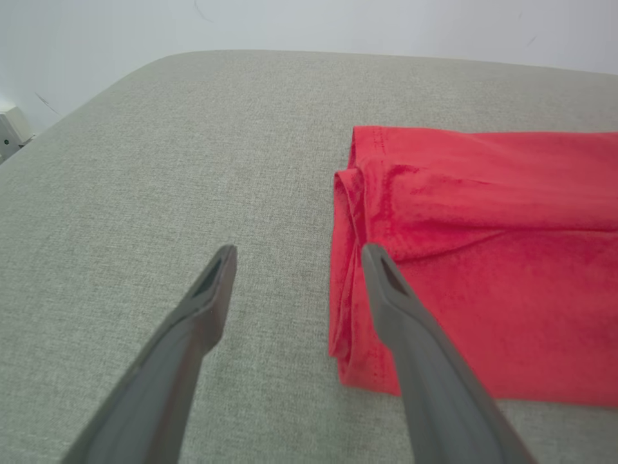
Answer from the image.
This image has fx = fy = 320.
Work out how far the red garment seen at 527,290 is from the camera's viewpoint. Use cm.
Depth: 14.7 cm.
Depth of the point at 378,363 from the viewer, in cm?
The depth is 12.5 cm.
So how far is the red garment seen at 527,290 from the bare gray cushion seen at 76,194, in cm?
It comes to 27.6 cm.
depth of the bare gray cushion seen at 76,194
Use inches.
Estimated at 8.2 in.
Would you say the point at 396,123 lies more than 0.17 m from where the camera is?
Yes.
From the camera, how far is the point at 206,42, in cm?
The point at 206,42 sits about 61.3 cm away.
